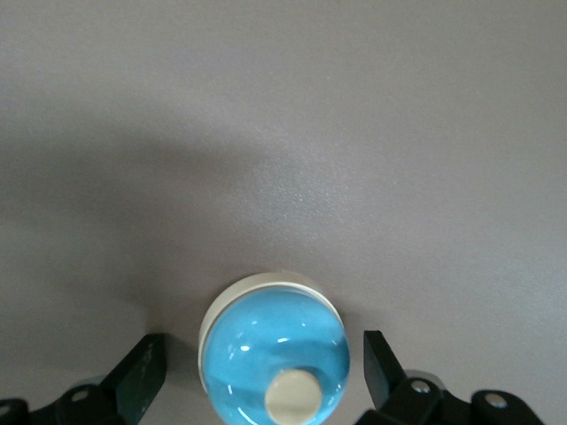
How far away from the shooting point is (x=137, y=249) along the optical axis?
5.34 inches

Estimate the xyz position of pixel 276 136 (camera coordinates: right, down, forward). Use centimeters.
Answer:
(-0.4, -3.2, 14.2)

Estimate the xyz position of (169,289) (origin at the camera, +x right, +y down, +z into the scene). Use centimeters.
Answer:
(-4.7, 3.1, 14.0)

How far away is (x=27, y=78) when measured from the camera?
121mm

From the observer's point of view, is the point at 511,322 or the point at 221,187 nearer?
the point at 221,187

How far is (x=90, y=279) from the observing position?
0.133 m

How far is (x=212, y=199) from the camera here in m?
0.140

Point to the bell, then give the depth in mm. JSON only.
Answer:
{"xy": [275, 345], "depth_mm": 122}

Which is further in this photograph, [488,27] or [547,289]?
[547,289]

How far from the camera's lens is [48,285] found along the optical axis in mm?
130

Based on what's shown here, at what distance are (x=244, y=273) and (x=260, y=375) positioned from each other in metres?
0.042

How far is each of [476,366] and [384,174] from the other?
0.374 ft

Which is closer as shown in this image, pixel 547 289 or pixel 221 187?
pixel 221 187

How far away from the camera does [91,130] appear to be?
5.01 inches

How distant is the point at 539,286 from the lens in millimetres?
181

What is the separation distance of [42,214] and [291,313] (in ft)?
0.328

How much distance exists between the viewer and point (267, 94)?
140mm

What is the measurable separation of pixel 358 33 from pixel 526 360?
19.0 cm
